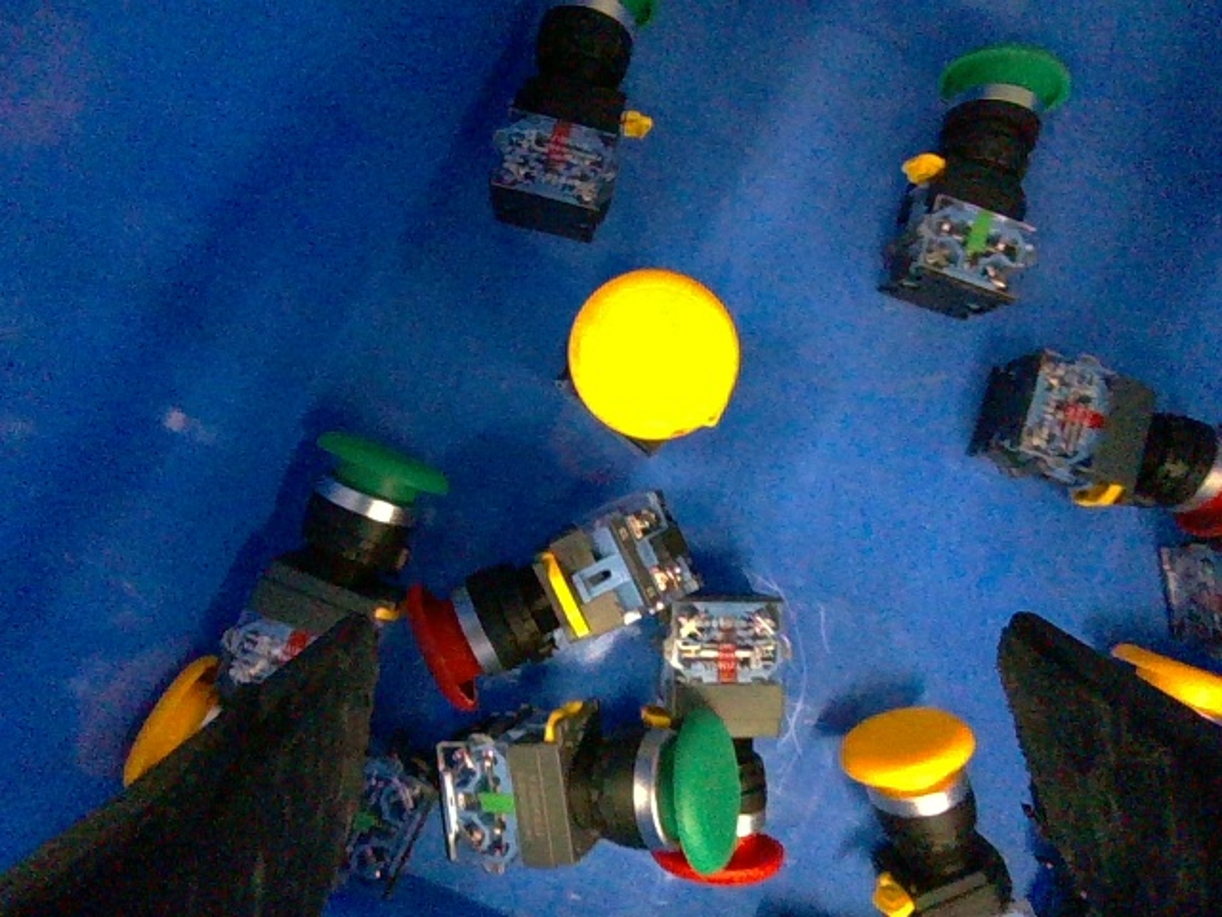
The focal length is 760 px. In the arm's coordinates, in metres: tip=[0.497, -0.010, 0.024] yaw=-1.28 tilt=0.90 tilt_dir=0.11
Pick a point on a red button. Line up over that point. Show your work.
Red button: pixel (442, 646)
Spot straight below the gripper: (530, 696)
Offset right in the image ≈ -0.027 m
Offset up in the image ≈ 0.009 m
Image right, in the arm's axes = (cos(yaw), sin(yaw)) = (cos(-1.28), sin(-1.28)) = (0.287, -0.958)
Image up, in the arm's axes = (-sin(yaw), cos(yaw)) = (0.958, 0.287)
Move = offset right × image right + offset up × image up = -0.027 × (0.287, -0.958) + 0.009 × (0.958, 0.287) = (0.001, 0.028) m
Target = tip + move = (0.497, -0.010) + (0.001, 0.028) = (0.498, 0.018) m
Distance to move = √(0.001² + 0.028²) = 0.028 m
Lined up before the move (within 0.02 m)? 0.028 ≥ 0.02, so no
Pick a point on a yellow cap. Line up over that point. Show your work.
Yellow cap: pixel (655, 354)
Spot straight below the gripper: (530, 696)
Offset right in the image ≈ 0.008 m
Offset up in the image ≈ 0.061 m
Image right, in the arm's axes = (cos(yaw), sin(yaw)) = (cos(-1.28), sin(-1.28)) = (0.287, -0.958)
Image up, in the arm's axes = (-sin(yaw), cos(yaw)) = (0.958, 0.287)
Move = offset right × image right + offset up × image up = 0.008 × (0.287, -0.958) + 0.061 × (0.958, 0.287) = (0.061, 0.010) m
Target = tip + move = (0.497, -0.010) + (0.061, 0.010) = (0.558, 0.000) m
Distance to move = √(0.061² + 0.010²) = 0.062 m
Lined up before the move (within 0.02 m)? 0.062 ≥ 0.02, so no
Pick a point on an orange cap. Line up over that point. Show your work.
Orange cap: pixel (907, 751)
Spot straight below the gripper: (530, 696)
Offset right in the image ≈ 0.098 m
Offset up in the image ≈ -0.014 m
Image right, in the arm's axes = (cos(yaw), sin(yaw)) = (cos(-1.28), sin(-1.28)) = (0.287, -0.958)
Image up, in the arm's axes = (-sin(yaw), cos(yaw)) = (0.958, 0.287)
Move = offset right × image right + offset up × image up = 0.098 × (0.287, -0.958) + (-0.014) × (0.958, 0.287) = (0.015, -0.098) m
Target = tip + move = (0.497, -0.010) + (0.015, -0.098) = (0.512, -0.108) m
Distance to move = √(0.015² + (-0.098)²) = 0.099 m
Lined up before the move (within 0.02 m)? 0.099 ≥ 0.02, so no
